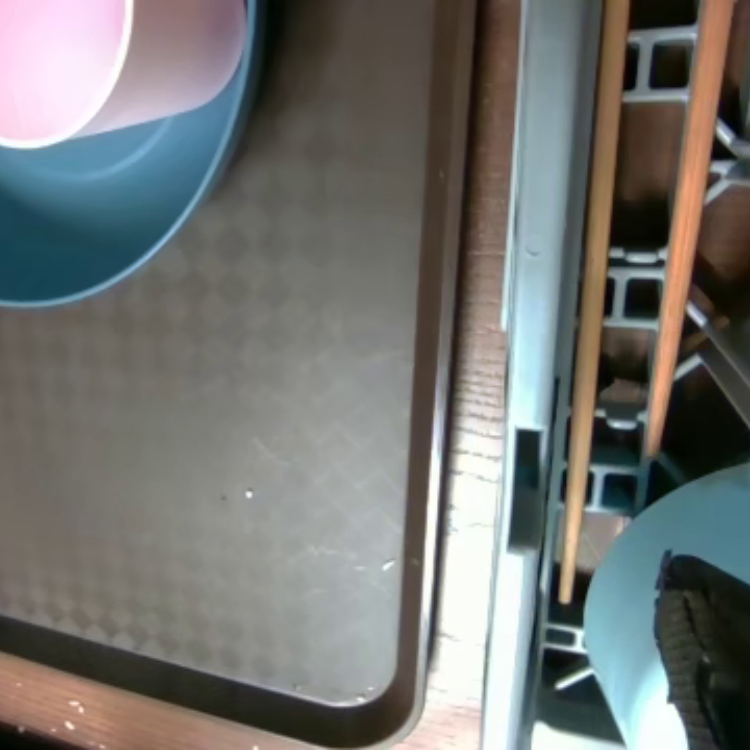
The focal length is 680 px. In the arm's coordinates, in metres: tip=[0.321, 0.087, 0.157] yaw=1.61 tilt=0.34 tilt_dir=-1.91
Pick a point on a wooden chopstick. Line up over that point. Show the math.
Wooden chopstick: pixel (567, 580)
Spot straight below the gripper: (453, 340)
Gap right in the picture: about 0.048 m
Gap up in the picture: about -0.086 m
Picture right, in the arm's axes = (cos(yaw), sin(yaw)) = (cos(1.61), sin(1.61)) = (-0.039, 0.999)
Picture up, in the arm's axes = (-sin(yaw), cos(yaw)) = (-0.999, -0.039)
Move = gap right * picture right + gap up * picture up = 0.048 * (-0.039, 0.999) + (-0.086) * (-0.999, -0.039) = (0.084, 0.051) m
New position = tip + move = (0.321, 0.087) + (0.084, 0.051) = (0.405, 0.138) m
Length of the move = sqrt(0.084^2 + 0.051^2) = 0.098 m
Lined up before the move (within 0.02 m)? 0.098 >= 0.02, so no
